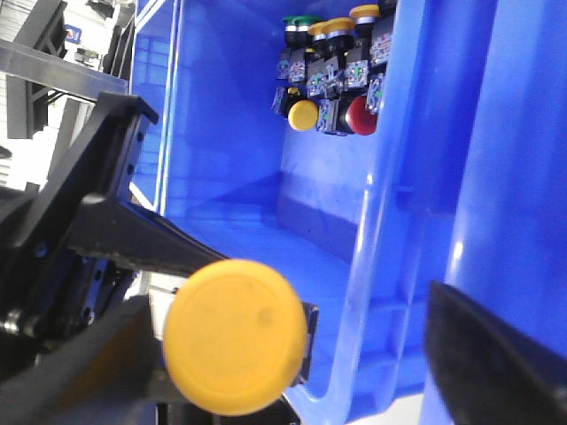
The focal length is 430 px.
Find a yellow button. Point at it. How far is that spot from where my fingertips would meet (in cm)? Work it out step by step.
Where the fingertips would meet: at (289, 321), depth ≈ 11.7 cm
Yellow button: at (235, 332), depth ≈ 9.7 cm
Ahead = object depth − fingertip depth = 9.7 − 11.7 = -2.0 cm
Right of the fingertips ≈ -1.2 cm
Down from the fingertips ≈ -0.3 cm
Distance = √(ahead² + right² + down²) = √((-2.0)² + (-1.2)² + (-0.3)²) = 2.4 cm
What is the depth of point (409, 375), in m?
0.196
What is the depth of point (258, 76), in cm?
58.3
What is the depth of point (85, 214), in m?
0.148
